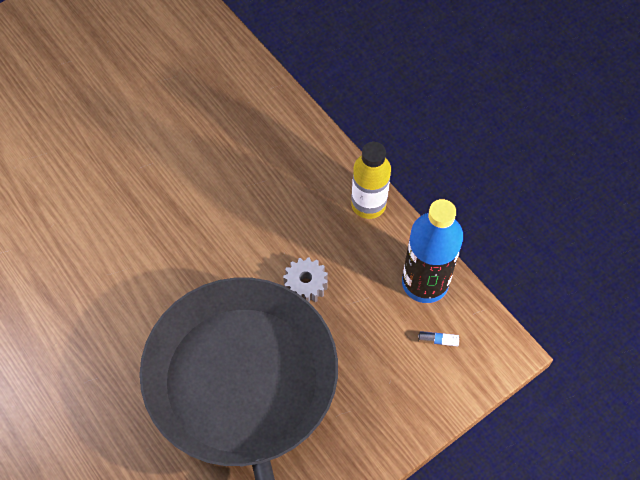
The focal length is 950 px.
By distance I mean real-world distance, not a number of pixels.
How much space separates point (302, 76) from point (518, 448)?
111.7 cm

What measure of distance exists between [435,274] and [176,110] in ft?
1.540

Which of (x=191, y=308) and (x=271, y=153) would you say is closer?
(x=191, y=308)

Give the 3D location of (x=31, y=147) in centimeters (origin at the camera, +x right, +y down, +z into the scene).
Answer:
(-40.8, -13.1, 133.8)

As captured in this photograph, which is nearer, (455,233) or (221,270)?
(455,233)

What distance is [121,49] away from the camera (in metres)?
1.418

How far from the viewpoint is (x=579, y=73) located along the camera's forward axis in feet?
8.349

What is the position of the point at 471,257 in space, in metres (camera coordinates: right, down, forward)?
(0.367, 0.042, 2.292)

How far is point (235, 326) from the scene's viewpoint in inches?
47.67

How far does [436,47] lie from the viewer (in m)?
2.583

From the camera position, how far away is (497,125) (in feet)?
8.095

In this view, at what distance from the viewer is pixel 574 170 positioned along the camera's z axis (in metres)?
2.406

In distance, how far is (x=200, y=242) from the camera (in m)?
1.270

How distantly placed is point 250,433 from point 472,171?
4.601 feet

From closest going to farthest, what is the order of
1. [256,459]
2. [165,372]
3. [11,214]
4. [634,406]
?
[256,459] → [165,372] → [11,214] → [634,406]

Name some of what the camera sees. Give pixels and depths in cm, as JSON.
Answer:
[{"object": "bottle", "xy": [432, 253], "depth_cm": 110.9}, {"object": "battery", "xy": [438, 338], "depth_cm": 119.4}]

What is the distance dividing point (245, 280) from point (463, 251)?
118.9 cm

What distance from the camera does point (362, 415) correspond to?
116.2 centimetres
